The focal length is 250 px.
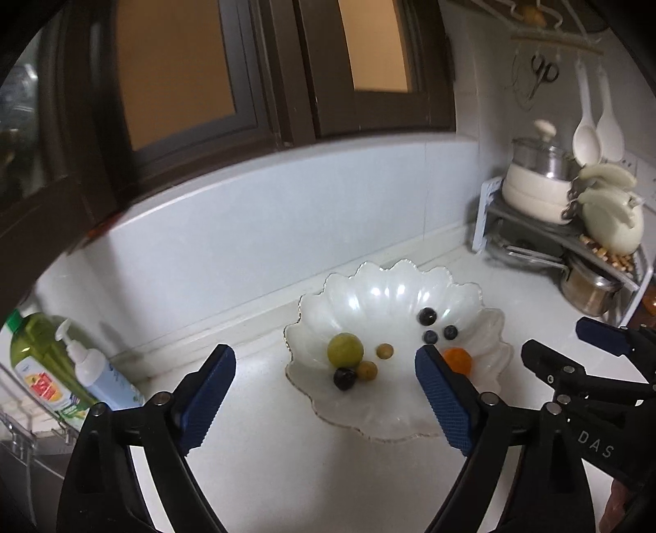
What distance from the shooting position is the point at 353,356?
303 mm

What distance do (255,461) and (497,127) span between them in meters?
0.785

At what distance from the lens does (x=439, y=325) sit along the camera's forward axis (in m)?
0.343

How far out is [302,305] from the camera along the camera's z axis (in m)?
0.343

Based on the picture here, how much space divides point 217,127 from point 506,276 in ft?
2.033

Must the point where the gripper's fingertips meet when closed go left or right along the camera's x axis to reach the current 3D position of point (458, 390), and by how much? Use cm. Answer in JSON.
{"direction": "right", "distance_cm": 4.7}

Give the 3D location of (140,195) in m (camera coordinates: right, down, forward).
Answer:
(-0.282, -0.127, 0.293)

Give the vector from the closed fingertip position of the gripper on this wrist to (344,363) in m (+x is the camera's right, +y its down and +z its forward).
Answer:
(0.024, 0.070, 0.171)

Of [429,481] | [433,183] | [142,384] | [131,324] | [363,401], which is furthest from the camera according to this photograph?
[433,183]

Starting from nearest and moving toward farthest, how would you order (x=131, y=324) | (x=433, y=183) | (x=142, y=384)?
1. (x=131, y=324)
2. (x=142, y=384)
3. (x=433, y=183)

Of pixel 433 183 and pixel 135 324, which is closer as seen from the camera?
pixel 135 324

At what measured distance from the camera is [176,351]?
1.126 feet

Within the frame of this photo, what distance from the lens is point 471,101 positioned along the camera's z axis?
37.9cm

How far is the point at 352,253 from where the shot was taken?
0.420 metres

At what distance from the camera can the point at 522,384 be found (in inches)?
9.59

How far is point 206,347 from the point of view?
14.31 inches

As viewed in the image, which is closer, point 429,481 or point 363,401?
point 429,481

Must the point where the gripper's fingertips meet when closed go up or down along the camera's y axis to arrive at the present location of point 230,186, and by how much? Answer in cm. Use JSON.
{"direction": "up", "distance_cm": 14.8}

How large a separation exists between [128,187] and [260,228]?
0.854 ft

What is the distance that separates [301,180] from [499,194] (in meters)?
0.419

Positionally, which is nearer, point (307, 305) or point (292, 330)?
point (292, 330)

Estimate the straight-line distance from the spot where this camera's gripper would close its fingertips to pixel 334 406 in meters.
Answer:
0.168

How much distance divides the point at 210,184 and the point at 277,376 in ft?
0.889

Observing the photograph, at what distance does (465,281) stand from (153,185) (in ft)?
1.896

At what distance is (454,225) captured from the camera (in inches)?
19.92

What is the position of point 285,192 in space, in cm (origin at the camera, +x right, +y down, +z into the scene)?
(-5.3, -11.3, 31.6)

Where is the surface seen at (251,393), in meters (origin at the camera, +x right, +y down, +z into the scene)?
(-0.101, 0.158, 0.311)
